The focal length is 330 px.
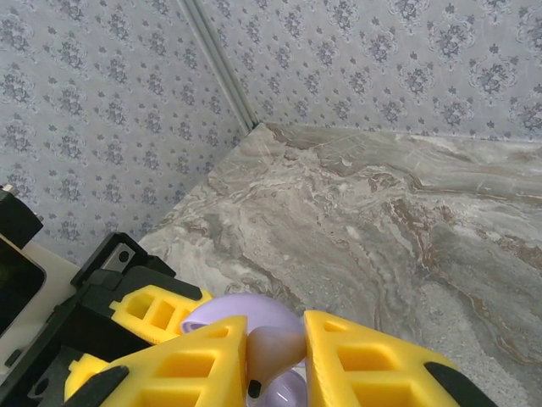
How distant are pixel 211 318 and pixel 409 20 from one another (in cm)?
57.5

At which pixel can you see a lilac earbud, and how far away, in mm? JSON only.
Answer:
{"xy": [273, 349], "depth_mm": 87}

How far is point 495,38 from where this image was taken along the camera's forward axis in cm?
46.5

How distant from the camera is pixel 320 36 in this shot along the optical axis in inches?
25.08

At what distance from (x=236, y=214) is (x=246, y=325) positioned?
58.6cm

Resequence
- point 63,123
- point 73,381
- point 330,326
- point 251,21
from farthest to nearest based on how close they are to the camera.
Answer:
point 251,21 → point 63,123 → point 73,381 → point 330,326

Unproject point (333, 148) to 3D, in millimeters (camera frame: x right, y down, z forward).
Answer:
(130, -117, 705)

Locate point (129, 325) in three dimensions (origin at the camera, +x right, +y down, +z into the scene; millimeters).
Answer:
(-58, 50, 135)

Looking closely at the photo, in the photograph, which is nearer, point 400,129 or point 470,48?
point 470,48

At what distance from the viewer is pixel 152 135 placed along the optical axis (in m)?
0.779

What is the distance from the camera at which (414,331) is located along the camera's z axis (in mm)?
385

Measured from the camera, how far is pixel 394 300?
16.59 inches

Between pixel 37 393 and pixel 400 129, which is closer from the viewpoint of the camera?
pixel 37 393

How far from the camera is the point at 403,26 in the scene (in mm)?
530

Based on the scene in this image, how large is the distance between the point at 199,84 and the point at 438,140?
0.574 m

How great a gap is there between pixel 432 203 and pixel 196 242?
0.432 meters

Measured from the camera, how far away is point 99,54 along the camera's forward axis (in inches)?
26.04

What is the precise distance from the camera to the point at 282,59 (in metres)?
0.738
